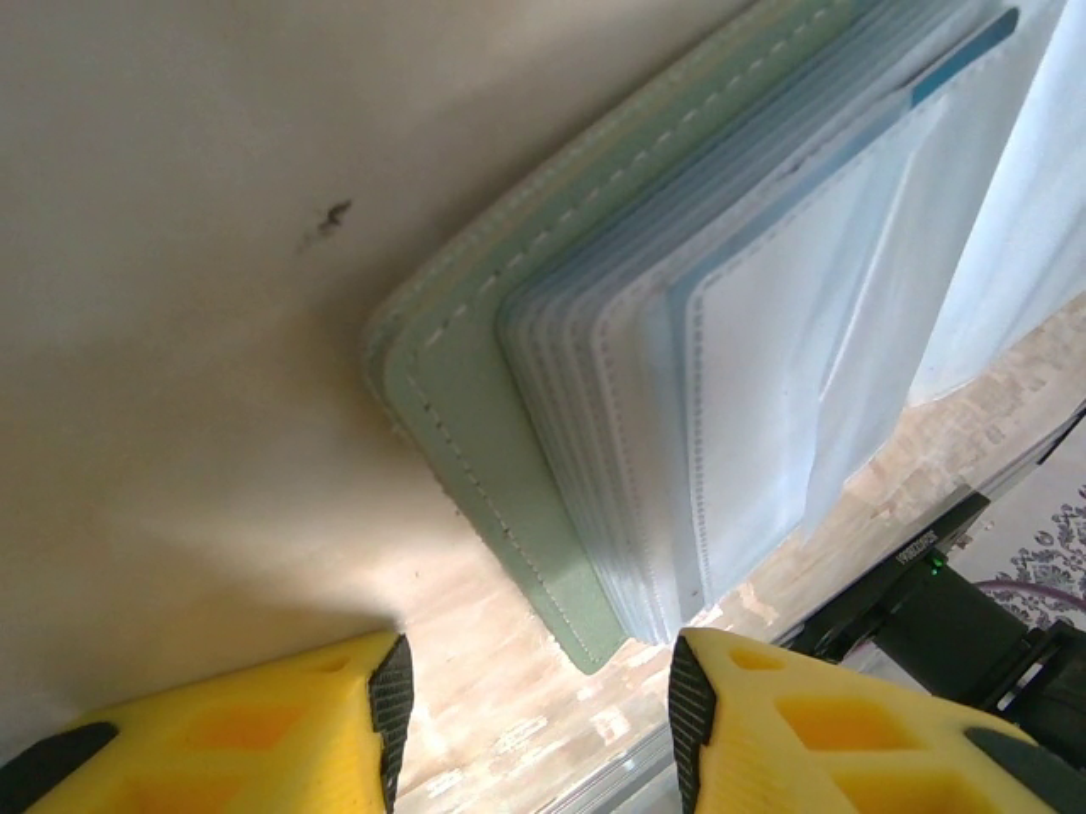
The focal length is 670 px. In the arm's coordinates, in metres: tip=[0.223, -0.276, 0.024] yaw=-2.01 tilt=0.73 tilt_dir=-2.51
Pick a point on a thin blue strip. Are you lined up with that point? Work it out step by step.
Thin blue strip: at (964, 55)
Where the gripper would land if it went straight down: (487, 593)
Gap right in the image ≈ 0.049 m
Gap up in the image ≈ 0.070 m
Image right, in the arm's axes = (cos(yaw), sin(yaw)) = (cos(-2.01), sin(-2.01)) = (-0.425, -0.905)
Image up, in the arm's axes = (-sin(yaw), cos(yaw)) = (0.905, -0.425)
Move = gap right × image right + gap up × image up = 0.049 × (-0.425, -0.905) + 0.070 × (0.905, -0.425) = (0.043, -0.074) m
Target = tip + move = (0.223, -0.276) + (0.043, -0.074) = (0.266, -0.350) m
Length of the move = √(0.043² + (-0.074)²) = 0.086 m
Lined up (within 0.02 m)? 0.086 ≥ 0.02, so no
